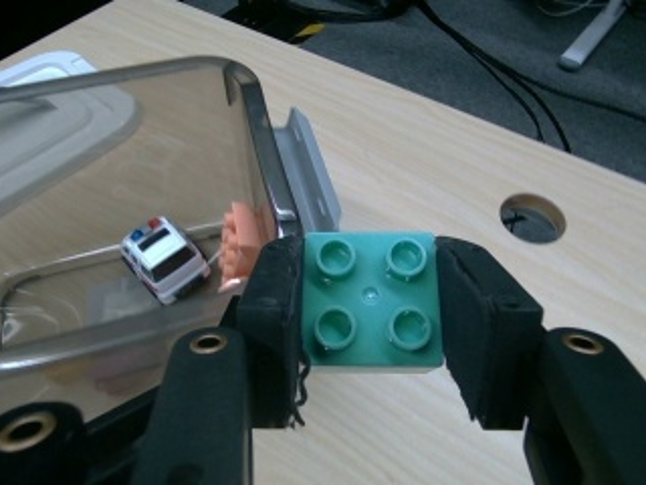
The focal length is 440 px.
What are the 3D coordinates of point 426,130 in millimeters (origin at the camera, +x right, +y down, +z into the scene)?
(94, -102, 396)

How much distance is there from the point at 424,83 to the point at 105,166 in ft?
4.378

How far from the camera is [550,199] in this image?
0.346 metres

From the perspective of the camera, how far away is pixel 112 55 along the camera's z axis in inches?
18.76

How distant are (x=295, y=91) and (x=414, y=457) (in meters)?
0.337

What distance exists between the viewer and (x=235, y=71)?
240 millimetres

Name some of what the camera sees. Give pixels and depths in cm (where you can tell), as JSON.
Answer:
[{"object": "clear bin", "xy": [253, 122]}, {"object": "teal brick", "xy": [372, 302], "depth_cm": 9.7}]

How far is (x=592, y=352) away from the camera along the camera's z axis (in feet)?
0.213

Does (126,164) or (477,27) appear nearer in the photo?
(126,164)

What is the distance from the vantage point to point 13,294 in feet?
1.027

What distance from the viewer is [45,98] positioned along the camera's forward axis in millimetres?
240

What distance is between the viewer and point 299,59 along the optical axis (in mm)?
462

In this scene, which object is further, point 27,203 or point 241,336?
point 27,203

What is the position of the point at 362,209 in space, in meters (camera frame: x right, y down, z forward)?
(0.031, -0.026, 0.346)

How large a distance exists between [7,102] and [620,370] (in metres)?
0.290

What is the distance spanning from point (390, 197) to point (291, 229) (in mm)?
190

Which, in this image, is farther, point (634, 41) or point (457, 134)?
point (634, 41)

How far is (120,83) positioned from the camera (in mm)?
246
